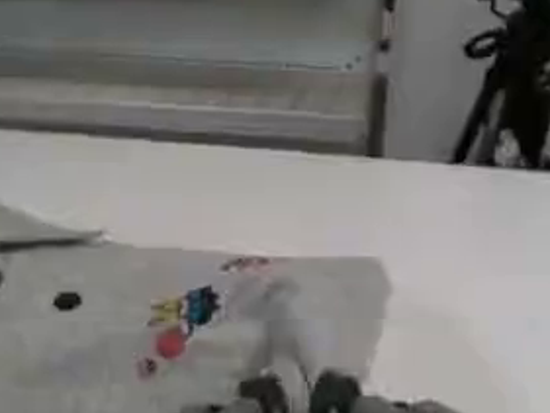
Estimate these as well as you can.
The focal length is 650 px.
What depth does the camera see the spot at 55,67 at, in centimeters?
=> About 131.6 cm from the camera.
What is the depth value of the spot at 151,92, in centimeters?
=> The depth is 116.5 cm.
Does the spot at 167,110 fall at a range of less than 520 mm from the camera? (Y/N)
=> N
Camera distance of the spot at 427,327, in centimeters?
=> I'd estimate 34.4 cm.
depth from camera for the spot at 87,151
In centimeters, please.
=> I'd say 62.5 cm.
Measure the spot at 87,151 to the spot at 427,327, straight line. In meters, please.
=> ~0.401 m
